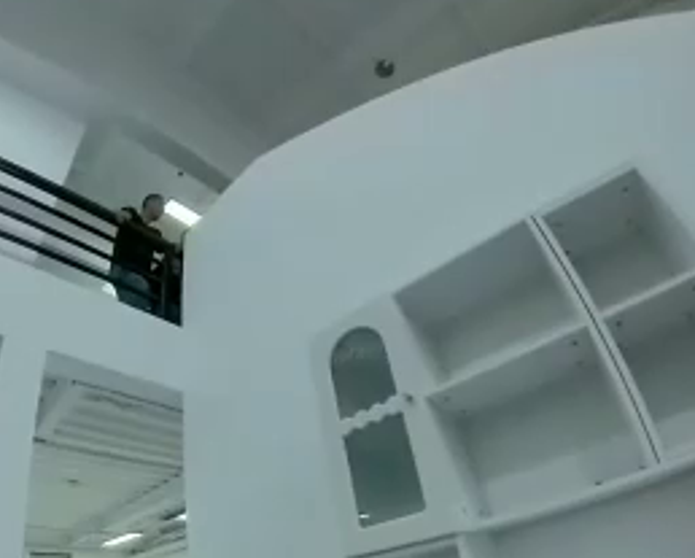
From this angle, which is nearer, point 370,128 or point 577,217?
point 577,217

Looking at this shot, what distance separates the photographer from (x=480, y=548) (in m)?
0.741

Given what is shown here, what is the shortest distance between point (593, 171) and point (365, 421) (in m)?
1.035

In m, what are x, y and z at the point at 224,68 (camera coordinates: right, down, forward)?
(-1.290, -2.424, 4.571)

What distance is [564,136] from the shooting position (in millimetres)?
1370

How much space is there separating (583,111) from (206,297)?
6.662ft

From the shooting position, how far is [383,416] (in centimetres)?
93.8

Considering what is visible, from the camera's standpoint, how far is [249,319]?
77.23 inches

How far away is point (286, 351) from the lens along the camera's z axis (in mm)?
1682

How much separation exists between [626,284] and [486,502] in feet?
2.182

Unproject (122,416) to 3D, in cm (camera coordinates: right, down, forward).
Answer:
(-161.0, 89.8, 252.2)

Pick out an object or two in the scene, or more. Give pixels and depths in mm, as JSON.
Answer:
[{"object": "door", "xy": [373, 435], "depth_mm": 935}]

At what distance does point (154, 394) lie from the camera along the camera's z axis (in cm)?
206.7

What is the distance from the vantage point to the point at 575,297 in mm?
832

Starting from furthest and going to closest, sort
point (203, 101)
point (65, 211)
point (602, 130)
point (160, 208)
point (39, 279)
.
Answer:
point (203, 101) > point (160, 208) > point (65, 211) > point (39, 279) > point (602, 130)

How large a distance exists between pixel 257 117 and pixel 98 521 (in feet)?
19.200

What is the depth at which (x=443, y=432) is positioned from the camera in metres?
0.895

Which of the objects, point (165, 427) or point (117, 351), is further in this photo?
point (165, 427)
